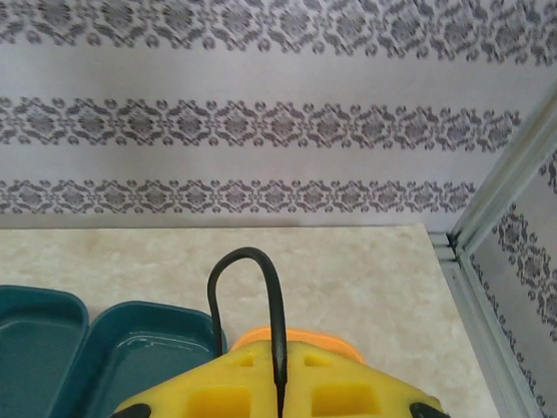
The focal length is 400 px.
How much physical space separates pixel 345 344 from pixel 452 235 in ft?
1.15

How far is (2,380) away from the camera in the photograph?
461 mm

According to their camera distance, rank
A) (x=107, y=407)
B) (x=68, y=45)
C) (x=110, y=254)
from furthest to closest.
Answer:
(x=110, y=254) → (x=107, y=407) → (x=68, y=45)

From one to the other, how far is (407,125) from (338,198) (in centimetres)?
15.7

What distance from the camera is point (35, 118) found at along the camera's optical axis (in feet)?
1.54

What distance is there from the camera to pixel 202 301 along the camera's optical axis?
0.56 m

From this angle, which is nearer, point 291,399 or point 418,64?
point 291,399

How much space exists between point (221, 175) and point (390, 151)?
240mm

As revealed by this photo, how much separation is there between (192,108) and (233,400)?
44.8 cm

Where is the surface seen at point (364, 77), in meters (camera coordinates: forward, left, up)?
(0.464, -0.100, 0.154)

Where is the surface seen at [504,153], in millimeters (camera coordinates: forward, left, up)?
(566, -324, 79)

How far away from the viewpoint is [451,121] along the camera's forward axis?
0.52 m

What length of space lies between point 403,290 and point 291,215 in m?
0.21

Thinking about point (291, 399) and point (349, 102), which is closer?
point (291, 399)

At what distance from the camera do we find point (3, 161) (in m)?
0.51

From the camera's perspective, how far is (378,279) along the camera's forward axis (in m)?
0.61

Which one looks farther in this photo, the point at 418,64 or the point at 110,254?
the point at 110,254

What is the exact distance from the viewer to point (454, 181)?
611 millimetres

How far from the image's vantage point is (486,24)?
1.391 feet

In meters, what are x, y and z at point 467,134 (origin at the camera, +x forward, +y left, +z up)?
(0.540, -0.258, 0.101)

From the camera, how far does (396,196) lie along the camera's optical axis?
0.63m

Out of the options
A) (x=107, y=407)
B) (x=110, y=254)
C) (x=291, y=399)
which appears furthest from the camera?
(x=110, y=254)

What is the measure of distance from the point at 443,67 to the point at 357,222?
0.930ft
